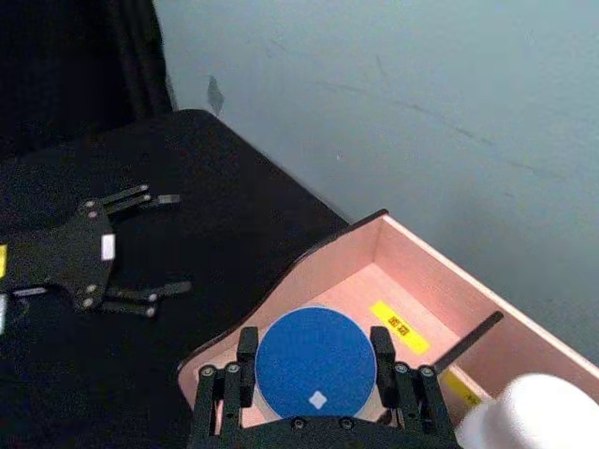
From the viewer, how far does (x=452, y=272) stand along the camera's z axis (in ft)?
0.82

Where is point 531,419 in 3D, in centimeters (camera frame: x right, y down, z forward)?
(8.0, 6.7, 12.6)

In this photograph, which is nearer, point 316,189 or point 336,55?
point 336,55

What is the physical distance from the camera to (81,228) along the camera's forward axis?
10.79 inches

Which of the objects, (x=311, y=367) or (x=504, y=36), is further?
(x=504, y=36)

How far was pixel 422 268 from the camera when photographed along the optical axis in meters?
0.27

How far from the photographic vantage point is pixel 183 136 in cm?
66.1

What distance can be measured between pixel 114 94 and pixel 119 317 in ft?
2.00

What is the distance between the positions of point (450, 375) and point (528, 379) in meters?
0.08

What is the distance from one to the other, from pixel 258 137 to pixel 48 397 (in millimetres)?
446

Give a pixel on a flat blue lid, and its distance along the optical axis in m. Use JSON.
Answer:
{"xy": [316, 360], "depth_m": 0.143}

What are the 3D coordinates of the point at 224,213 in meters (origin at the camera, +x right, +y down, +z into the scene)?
(-0.100, -0.015, 0.506)

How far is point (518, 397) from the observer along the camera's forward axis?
132 mm

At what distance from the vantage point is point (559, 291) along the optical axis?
0.30 meters

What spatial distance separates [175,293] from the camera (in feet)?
0.88

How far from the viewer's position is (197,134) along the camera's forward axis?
66.7 centimetres

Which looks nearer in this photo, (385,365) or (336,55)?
(385,365)

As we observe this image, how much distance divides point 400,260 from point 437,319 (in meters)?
0.05
